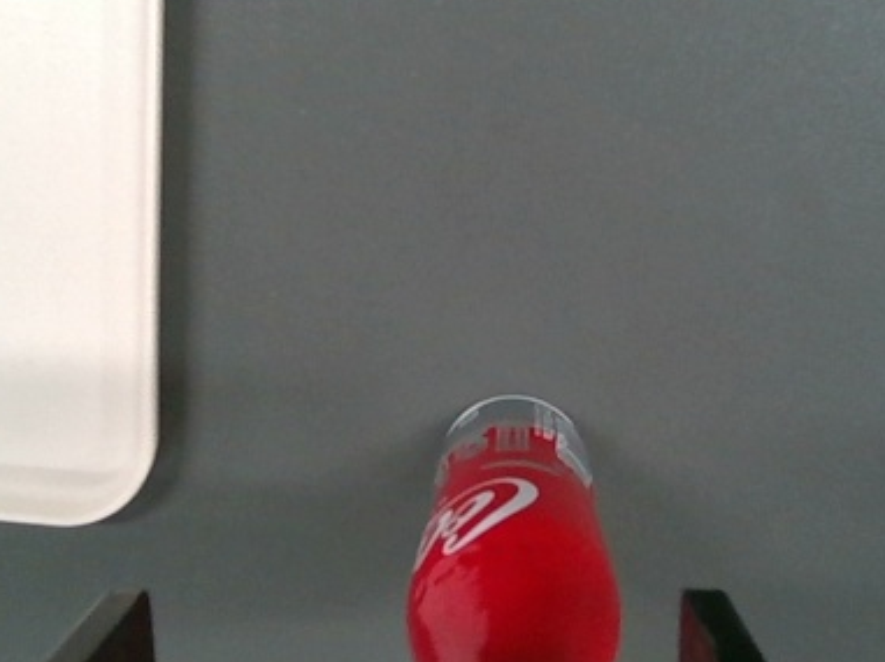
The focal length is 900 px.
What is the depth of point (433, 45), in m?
0.30
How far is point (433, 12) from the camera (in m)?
0.30
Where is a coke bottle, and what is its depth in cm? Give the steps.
Position in the image: (512, 607)
Edge pixels: (409, 627), (619, 627)
Apparent size = 619 − 409 = 210 px
Actual size ≈ 4.6 cm
Distance = focal length × actual size / apparent size = 900 × 4.6 / 210 = 19.7 cm
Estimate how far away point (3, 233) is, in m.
0.31
